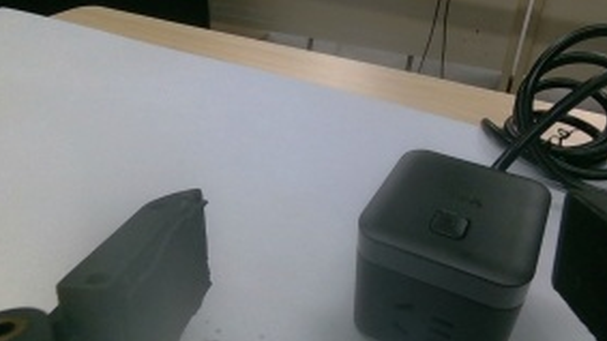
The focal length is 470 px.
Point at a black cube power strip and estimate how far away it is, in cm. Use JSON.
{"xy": [453, 256], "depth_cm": 14.9}
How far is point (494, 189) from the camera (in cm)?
17.7
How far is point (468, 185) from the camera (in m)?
0.179
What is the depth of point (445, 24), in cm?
139.8
